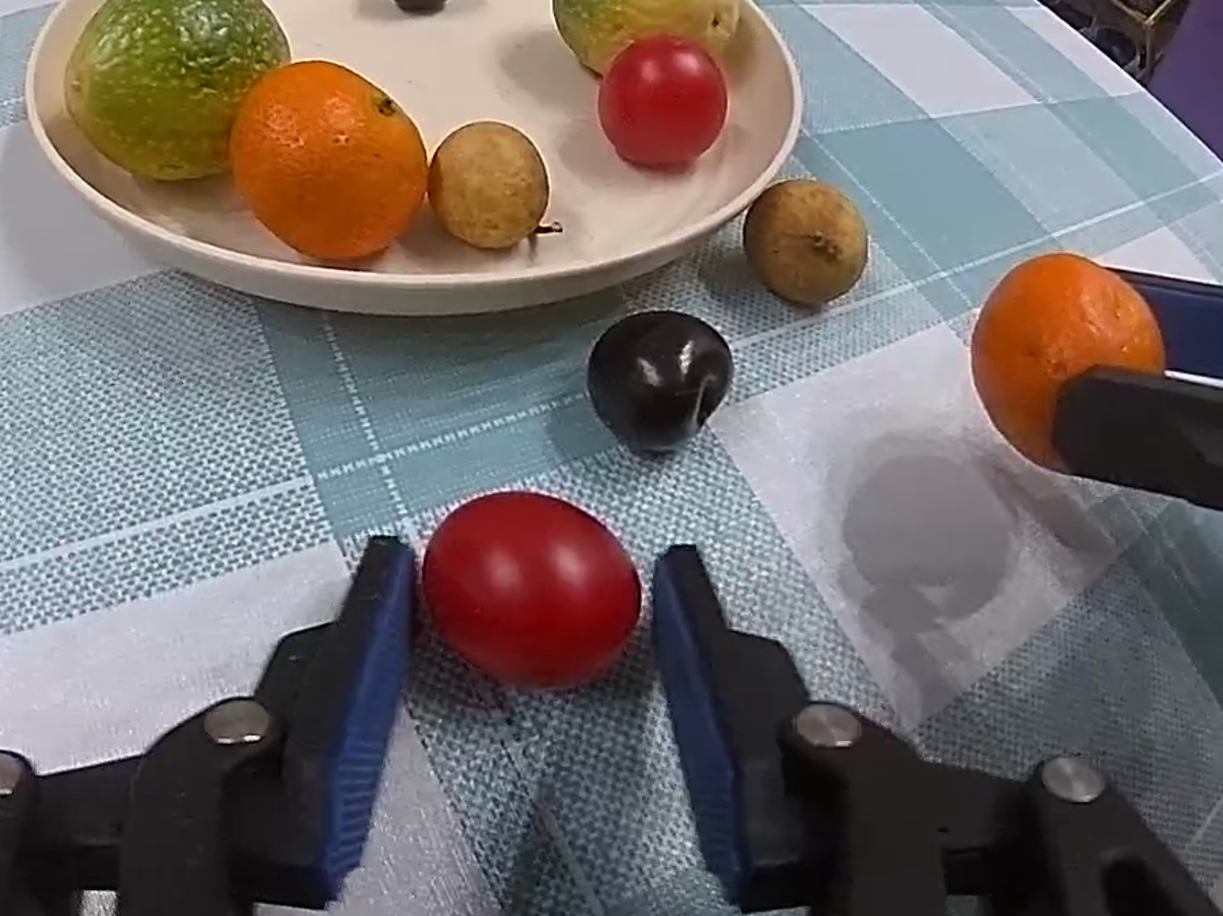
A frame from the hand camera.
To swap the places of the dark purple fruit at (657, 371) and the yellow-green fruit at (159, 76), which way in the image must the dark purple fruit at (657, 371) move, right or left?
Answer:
Left
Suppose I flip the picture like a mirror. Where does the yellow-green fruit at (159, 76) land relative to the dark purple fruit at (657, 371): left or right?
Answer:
Right
